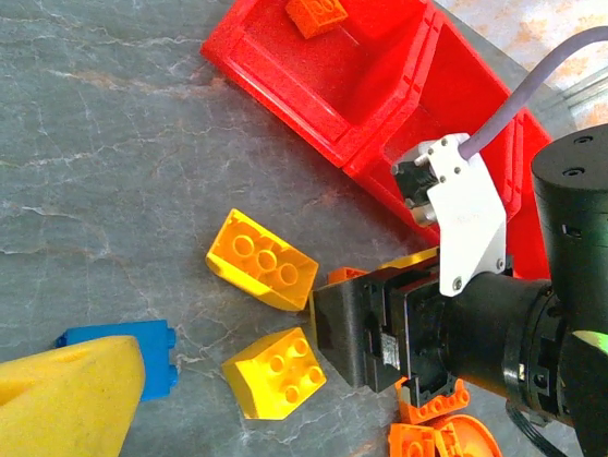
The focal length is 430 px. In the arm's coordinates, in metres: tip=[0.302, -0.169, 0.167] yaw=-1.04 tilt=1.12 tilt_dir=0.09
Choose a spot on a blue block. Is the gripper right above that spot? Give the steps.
Blue block: pixel (156, 337)
Where the gripper would land: (156, 390)
Gap right in the image ≈ -0.005 m
Gap up in the image ≈ 0.021 m
Image right, in the arm's axes = (cos(yaw), sin(yaw)) = (cos(-1.04), sin(-1.04)) = (0.506, -0.862)
Image up, in the arm's axes = (-sin(yaw), cos(yaw)) = (0.862, 0.506)
Move = gap right · image right + gap up · image up = -0.005 · (0.506, -0.862) + 0.021 · (0.862, 0.506) = (0.016, 0.015) m
Target = tip + move = (0.302, -0.169) + (0.016, 0.015) = (0.318, -0.154) m
Distance to move = √(0.016² + 0.015²) = 0.022 m
Lined up (within 0.02 m)? 0.022 ≥ 0.02, so no
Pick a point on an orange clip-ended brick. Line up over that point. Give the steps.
Orange clip-ended brick: pixel (316, 10)
Where the gripper would land: (156, 390)
Gap right in the image ≈ 0.073 m
Gap up in the image ≈ 0.297 m
Image right, in the arm's axes = (cos(yaw), sin(yaw)) = (cos(-1.04), sin(-1.04)) = (0.506, -0.862)
Image up, in the arm's axes = (-sin(yaw), cos(yaw)) = (0.862, 0.506)
Move = gap right · image right + gap up · image up = 0.073 · (0.506, -0.862) + 0.297 · (0.862, 0.506) = (0.293, 0.087) m
Target = tip + move = (0.302, -0.169) + (0.293, 0.087) = (0.595, -0.082) m
Distance to move = √(0.293² + 0.087²) = 0.306 m
Lined up before moving (within 0.02 m)? 0.306 ≥ 0.02, so no
